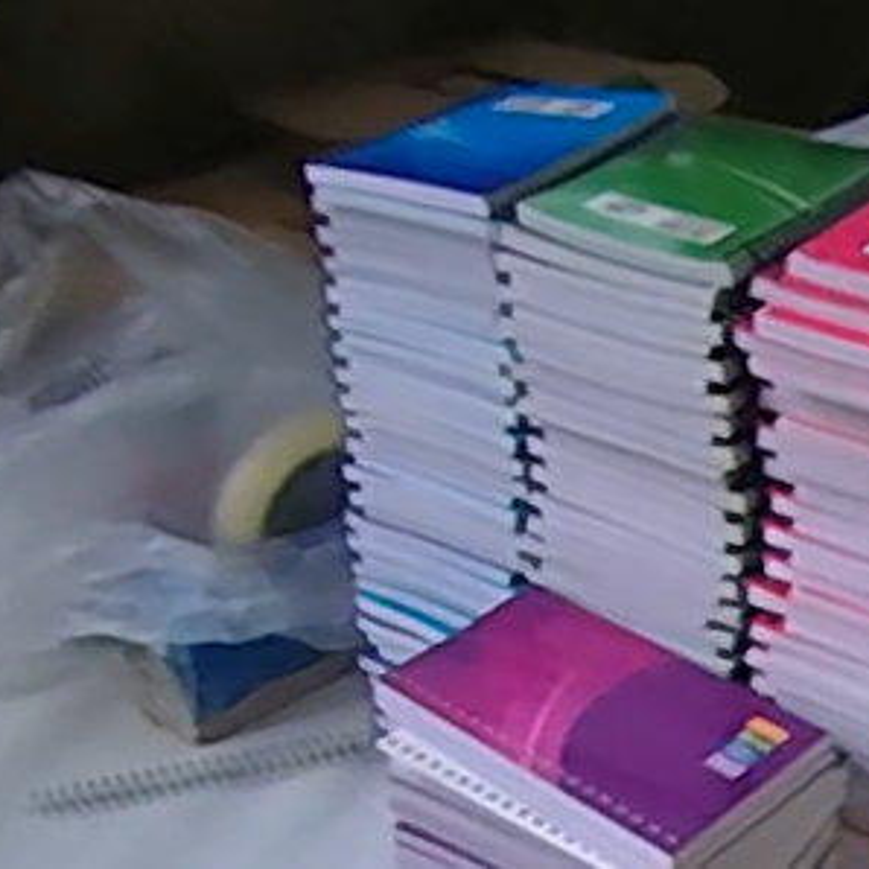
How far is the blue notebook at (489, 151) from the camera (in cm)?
62.4
